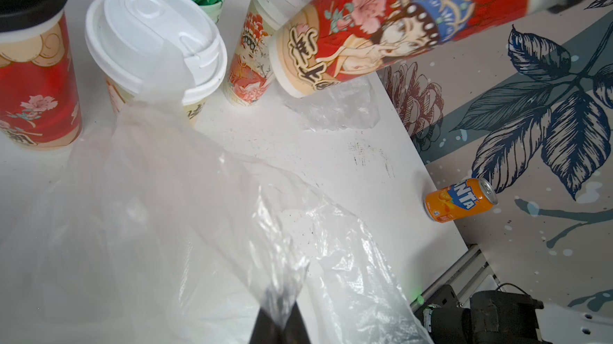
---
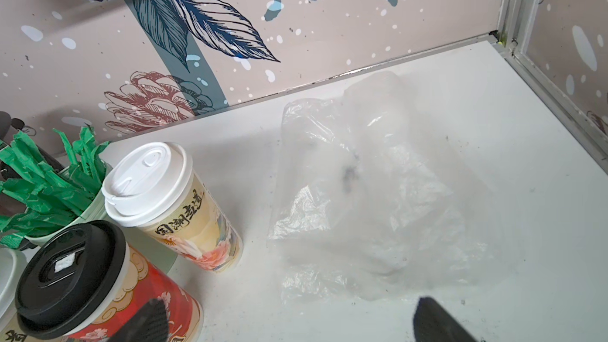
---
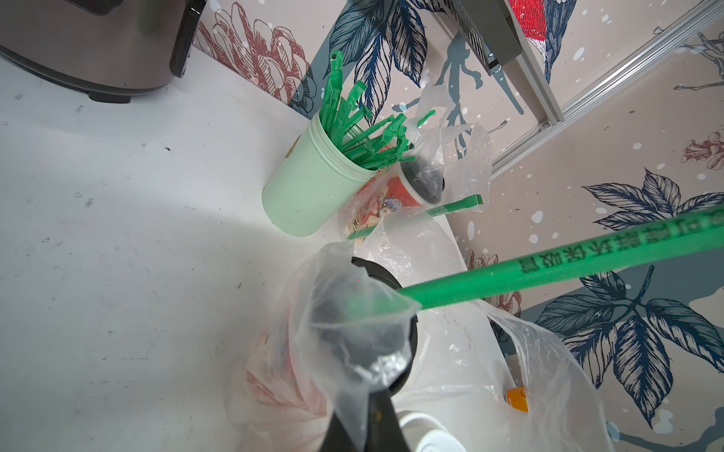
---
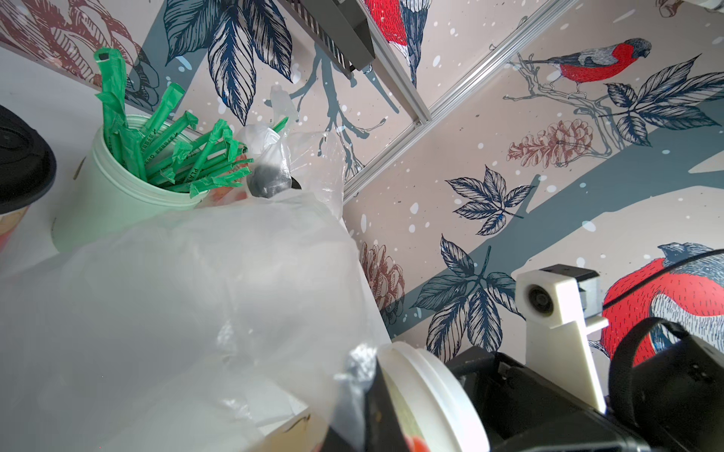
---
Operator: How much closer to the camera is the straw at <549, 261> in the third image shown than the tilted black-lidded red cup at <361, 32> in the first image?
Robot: 6.1 centimeters
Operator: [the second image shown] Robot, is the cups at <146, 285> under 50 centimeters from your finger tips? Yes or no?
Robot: yes
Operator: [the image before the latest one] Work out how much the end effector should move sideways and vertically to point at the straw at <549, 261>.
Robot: 7.0 centimeters to the right, 3.2 centimeters up
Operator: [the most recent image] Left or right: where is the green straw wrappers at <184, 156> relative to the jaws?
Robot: left
